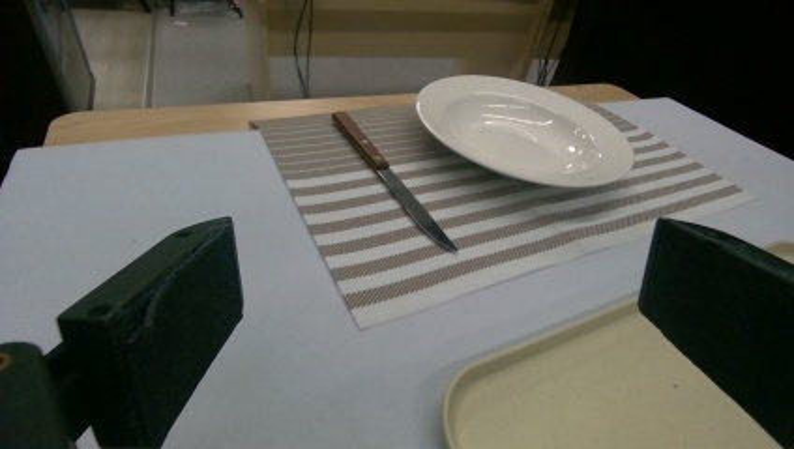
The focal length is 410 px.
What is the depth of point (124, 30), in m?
2.269
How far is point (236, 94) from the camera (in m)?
1.874
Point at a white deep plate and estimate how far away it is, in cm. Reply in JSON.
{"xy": [512, 126], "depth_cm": 44.8}
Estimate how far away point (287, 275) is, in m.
0.255
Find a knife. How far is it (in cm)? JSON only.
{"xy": [362, 144], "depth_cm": 36.9}
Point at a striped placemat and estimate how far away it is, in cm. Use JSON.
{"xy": [519, 225], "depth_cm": 32.8}
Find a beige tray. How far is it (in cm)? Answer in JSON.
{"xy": [594, 388], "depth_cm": 22.2}
